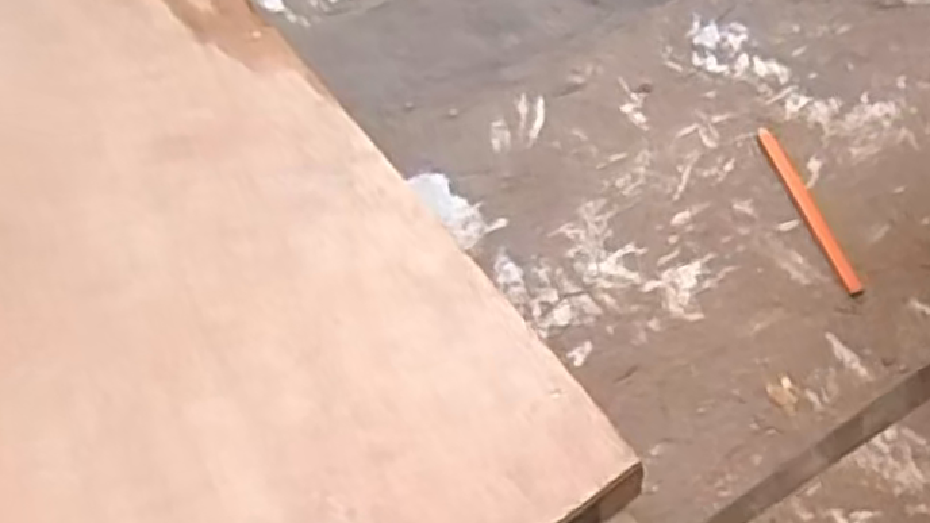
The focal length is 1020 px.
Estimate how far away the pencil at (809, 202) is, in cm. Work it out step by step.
Edge pixels: (761, 127), (858, 296)
Actual size across the line of sight ≈ 14.5 cm
Apparent size = √((858 - 761)² + (296 - 127)²) = 195 px
Distance = focal length · actual size / apparent size = 1020 · 14.5 / 195 = 75.8 cm
